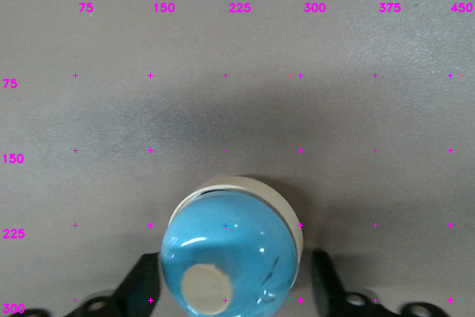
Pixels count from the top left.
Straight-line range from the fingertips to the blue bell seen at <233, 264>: 4.4 cm.
